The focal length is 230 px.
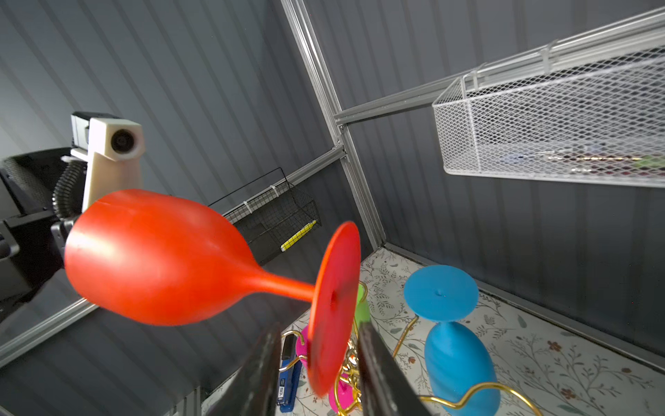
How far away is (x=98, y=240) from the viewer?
129 mm

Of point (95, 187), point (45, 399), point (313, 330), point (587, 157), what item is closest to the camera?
point (313, 330)

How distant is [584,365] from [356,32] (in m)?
0.743

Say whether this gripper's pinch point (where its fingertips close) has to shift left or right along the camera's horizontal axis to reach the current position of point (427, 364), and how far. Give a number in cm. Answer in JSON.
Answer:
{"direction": "right", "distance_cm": 14.1}

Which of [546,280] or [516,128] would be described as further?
[546,280]

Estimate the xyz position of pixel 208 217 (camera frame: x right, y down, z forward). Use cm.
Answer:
(-6.8, 0.8, 14.2)

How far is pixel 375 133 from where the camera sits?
0.670 metres

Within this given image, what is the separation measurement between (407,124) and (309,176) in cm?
33.1

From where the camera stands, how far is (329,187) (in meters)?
0.805

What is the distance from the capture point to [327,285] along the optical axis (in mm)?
93

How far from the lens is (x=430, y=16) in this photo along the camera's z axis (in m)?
0.406

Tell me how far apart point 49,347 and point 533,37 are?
1054 millimetres

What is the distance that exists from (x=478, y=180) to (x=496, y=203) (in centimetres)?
5.6

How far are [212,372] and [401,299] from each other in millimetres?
600

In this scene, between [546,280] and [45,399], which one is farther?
[45,399]

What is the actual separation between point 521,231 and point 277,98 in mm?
667

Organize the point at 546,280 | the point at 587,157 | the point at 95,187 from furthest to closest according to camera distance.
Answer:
the point at 546,280 → the point at 587,157 → the point at 95,187

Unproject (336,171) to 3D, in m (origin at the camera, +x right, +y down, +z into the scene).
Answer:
(0.056, -0.102, 0.810)

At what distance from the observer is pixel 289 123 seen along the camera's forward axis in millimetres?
712

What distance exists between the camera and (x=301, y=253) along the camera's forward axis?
78.9 centimetres

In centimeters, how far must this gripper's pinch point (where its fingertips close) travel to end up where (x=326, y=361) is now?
1.1

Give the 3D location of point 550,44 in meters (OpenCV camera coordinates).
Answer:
(0.294, -0.189, 0.297)

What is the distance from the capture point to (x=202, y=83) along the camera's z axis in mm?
593

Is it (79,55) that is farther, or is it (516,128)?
(79,55)

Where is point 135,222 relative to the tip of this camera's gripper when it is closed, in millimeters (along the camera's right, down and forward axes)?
(-101, -40, 35)

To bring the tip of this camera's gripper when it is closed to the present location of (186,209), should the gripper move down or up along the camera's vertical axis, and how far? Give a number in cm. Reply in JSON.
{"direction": "up", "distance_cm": 4.7}

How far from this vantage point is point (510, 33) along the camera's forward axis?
33.3 centimetres
